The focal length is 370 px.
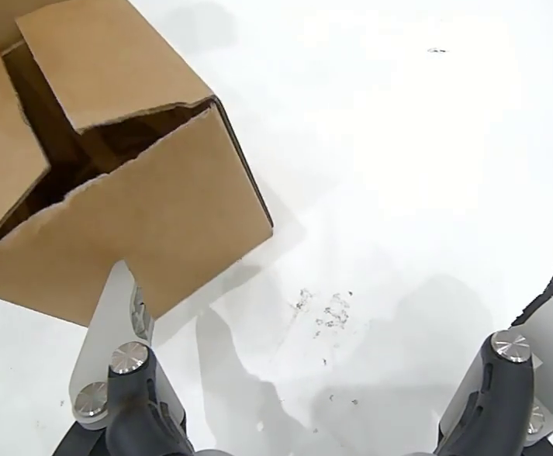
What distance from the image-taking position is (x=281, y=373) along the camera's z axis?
14.9 cm

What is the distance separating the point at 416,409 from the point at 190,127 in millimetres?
124

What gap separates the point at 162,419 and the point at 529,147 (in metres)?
0.190

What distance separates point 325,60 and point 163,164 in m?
0.149

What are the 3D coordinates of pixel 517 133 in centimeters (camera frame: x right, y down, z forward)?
(12.0, -4.8, 17.3)

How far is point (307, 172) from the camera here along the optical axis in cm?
18.9

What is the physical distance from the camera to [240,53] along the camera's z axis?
9.39 inches

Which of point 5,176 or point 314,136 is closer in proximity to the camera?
point 5,176

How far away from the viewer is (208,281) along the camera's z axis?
0.570ft

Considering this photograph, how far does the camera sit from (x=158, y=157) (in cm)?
11.0

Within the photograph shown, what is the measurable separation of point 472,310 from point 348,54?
164 mm

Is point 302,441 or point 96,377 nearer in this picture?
point 96,377

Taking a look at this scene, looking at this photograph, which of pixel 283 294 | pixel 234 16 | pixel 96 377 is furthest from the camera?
pixel 234 16

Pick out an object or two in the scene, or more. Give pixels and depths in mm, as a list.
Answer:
- carton (167, 211): 127 mm

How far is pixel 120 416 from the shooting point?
7.7cm

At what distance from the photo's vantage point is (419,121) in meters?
0.188

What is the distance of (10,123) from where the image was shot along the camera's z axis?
12.1 centimetres

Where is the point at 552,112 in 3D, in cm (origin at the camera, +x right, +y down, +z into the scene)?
(14.2, -6.1, 17.3)
